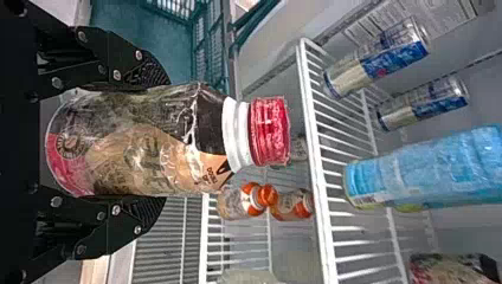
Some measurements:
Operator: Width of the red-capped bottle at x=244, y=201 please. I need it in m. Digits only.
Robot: 0.058
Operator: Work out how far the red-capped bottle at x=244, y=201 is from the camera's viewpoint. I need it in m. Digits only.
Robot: 0.462
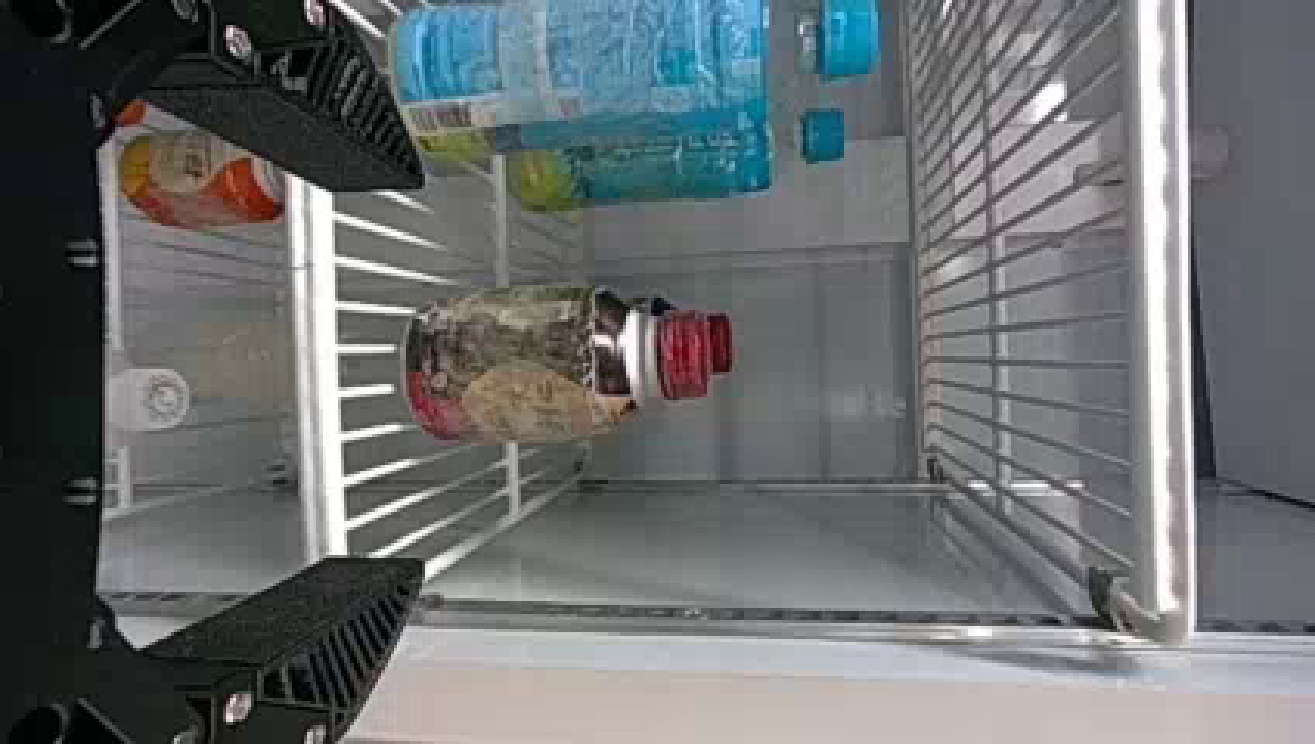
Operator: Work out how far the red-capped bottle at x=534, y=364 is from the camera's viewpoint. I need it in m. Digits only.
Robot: 0.277
